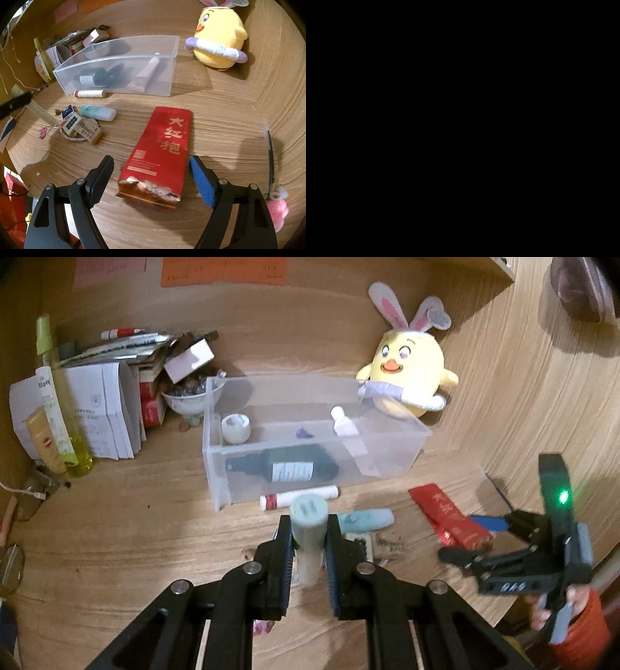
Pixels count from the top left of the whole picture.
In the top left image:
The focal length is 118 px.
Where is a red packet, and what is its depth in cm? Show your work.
Position in the image: (163, 151)
Edge pixels: (132, 150), (186, 160)
Size in pixels = √((186 - 132)² + (160 - 150)²) = 55 px
Physical size ≈ 5.3 cm
Depth = focal length × physical size / size in pixels = 118 × 5.3 / 55 = 11.4 cm
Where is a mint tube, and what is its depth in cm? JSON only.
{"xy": [97, 113], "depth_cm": 16.3}
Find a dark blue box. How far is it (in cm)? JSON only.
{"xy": [68, 112], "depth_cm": 18.5}
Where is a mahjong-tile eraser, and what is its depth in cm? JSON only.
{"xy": [71, 122], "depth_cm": 15.1}
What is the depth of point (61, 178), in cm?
11.7
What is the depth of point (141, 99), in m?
0.191
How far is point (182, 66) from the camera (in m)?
0.256
